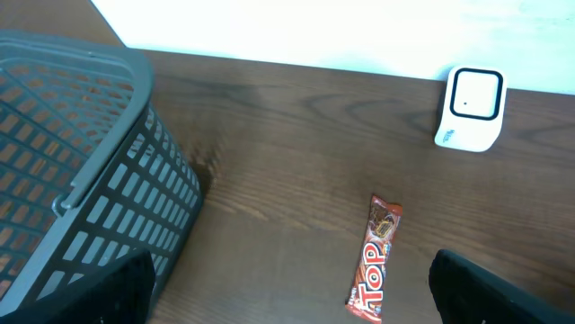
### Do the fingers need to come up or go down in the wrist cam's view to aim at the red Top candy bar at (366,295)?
down

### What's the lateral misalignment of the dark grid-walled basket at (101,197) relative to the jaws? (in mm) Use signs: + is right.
-180

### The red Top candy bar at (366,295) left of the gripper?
No

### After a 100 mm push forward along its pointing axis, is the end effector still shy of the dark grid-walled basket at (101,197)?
Yes

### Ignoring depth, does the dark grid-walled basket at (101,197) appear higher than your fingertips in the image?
Yes

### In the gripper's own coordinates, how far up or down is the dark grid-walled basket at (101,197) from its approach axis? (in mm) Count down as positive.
80

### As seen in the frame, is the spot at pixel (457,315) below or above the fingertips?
Below

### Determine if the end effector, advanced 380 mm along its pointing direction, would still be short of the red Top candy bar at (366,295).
No

